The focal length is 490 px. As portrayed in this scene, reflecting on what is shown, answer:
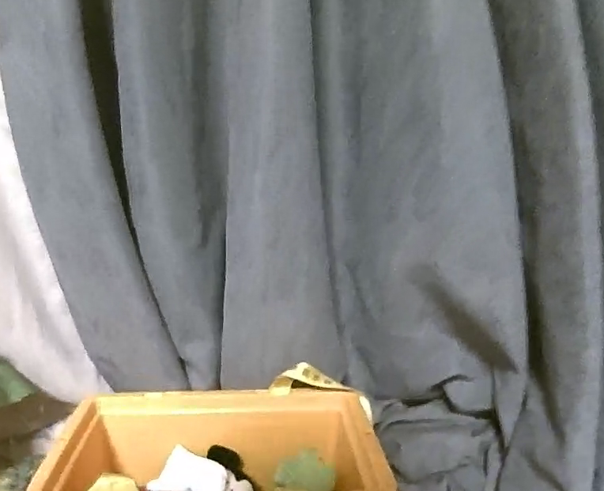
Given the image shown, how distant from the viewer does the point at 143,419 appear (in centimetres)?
46.3

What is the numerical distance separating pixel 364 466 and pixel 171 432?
0.21 metres

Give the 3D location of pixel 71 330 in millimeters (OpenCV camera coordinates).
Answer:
(-296, 96, 573)

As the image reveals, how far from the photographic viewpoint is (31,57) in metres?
0.44

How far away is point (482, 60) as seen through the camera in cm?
39.1

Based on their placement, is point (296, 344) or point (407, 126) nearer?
point (407, 126)

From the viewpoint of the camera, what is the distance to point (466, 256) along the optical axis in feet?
1.40

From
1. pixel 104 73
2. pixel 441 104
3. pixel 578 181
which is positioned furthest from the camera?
pixel 104 73

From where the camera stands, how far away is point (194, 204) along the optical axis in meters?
0.49

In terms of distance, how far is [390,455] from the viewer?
52.3 cm

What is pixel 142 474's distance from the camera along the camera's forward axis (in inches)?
18.56

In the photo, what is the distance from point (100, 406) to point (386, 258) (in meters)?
0.33

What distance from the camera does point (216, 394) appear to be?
0.48 m

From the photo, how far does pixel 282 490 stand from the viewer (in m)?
0.30

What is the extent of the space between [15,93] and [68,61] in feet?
0.32

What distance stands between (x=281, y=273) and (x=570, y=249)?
0.874 ft

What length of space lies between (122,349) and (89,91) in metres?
0.28

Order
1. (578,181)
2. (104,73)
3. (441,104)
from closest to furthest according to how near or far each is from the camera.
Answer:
(578,181), (441,104), (104,73)

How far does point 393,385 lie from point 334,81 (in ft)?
1.15

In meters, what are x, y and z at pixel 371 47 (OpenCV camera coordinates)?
(0.067, -0.200, 0.457)

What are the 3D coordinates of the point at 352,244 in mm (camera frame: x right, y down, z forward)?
(55, -2, 539)

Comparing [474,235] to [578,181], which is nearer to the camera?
[578,181]

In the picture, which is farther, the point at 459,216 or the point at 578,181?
the point at 459,216
